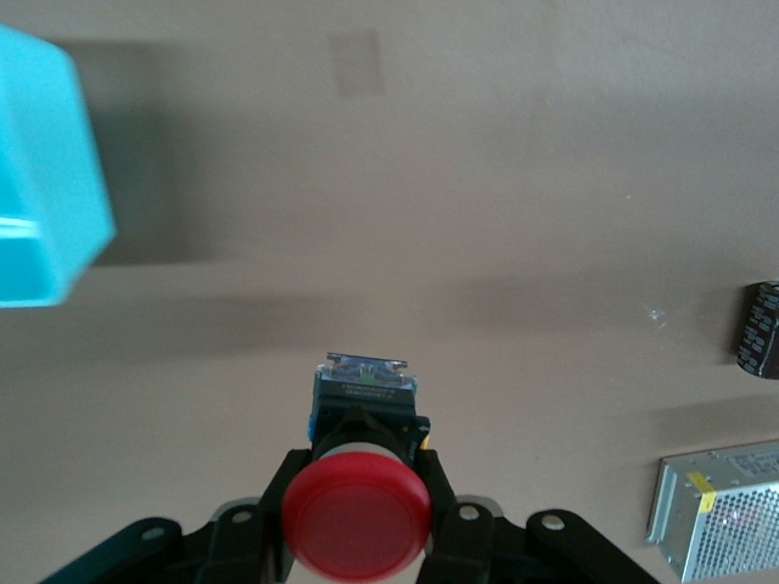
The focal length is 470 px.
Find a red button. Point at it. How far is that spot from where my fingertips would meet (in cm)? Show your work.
Where the fingertips would meet: at (363, 475), depth: about 16.4 cm
Red button: at (356, 515), depth: about 11.4 cm
Forward = object depth - fingertip depth = 11.4 - 16.4 = -5.0 cm
Right of the fingertips: about 0.1 cm
Down from the fingertips: about -0.9 cm
Distance = sqrt(forward^2 + right^2 + down^2) = sqrt((-5.0)^2 + 0.1^2 + (-0.9)^2) = 5.1 cm
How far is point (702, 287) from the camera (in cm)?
31.2
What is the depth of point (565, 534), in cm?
10.5
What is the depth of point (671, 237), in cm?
29.4
